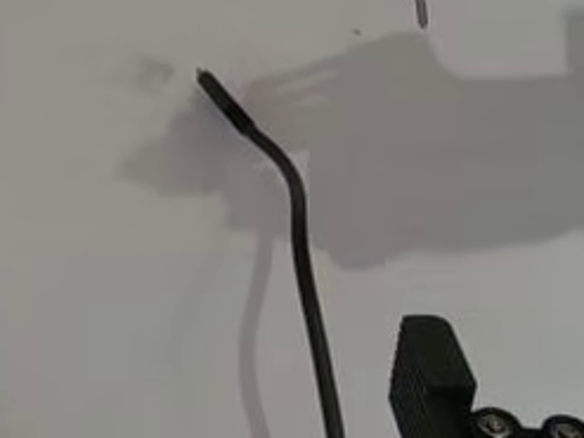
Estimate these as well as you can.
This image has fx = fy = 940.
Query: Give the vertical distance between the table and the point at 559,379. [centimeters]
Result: 0.0
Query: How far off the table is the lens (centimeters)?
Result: 27.0
